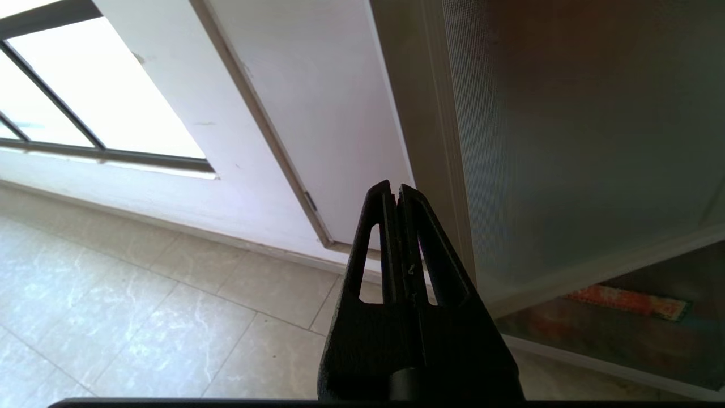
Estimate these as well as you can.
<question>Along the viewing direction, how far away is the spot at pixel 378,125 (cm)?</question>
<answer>The camera is 99.5 cm from the spot at pixel 378,125.</answer>
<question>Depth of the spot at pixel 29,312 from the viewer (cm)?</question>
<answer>Roughly 207.3 cm from the viewpoint.</answer>
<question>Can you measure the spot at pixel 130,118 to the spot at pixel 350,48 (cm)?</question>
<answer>About 131.9 cm, straight-line.</answer>
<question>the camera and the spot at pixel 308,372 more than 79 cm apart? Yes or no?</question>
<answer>Yes</answer>
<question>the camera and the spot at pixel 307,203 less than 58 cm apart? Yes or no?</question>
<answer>No</answer>
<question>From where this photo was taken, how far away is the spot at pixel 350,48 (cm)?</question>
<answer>86.4 cm or so.</answer>
